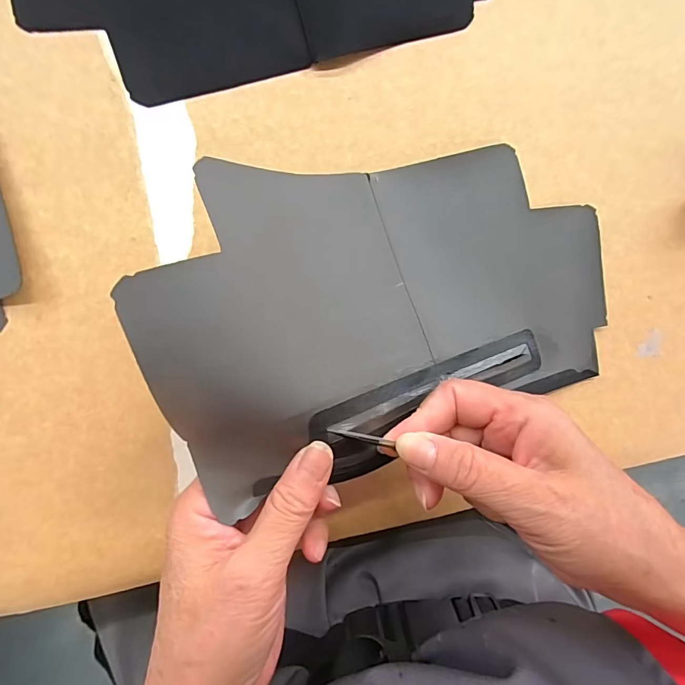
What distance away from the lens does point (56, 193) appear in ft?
0.773

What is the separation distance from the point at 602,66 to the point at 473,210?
0.438 ft

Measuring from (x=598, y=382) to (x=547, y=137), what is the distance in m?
0.170

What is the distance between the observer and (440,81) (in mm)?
268

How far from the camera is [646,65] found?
286 millimetres

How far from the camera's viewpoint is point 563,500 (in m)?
0.171

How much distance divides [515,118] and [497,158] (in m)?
0.030

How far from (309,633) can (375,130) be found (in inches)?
12.55

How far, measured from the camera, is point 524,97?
0.275 meters

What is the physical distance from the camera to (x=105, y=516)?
251 millimetres

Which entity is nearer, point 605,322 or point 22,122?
point 22,122

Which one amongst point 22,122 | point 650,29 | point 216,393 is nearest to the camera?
point 216,393

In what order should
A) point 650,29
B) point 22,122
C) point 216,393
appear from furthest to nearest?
1. point 650,29
2. point 22,122
3. point 216,393

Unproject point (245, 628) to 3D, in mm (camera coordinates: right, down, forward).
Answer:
(-38, 113, 165)

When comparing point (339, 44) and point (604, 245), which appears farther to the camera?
point (604, 245)

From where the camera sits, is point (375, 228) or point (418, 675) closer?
point (418, 675)

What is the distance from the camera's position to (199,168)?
0.590 ft

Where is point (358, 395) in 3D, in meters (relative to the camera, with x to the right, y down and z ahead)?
(0.008, 0.026, 0.208)

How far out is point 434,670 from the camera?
182 millimetres

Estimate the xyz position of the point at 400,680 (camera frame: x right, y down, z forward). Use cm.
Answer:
(2.5, 14.5, 18.0)

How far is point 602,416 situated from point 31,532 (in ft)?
1.215

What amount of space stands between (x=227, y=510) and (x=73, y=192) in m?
0.195

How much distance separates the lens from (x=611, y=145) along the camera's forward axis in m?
0.287
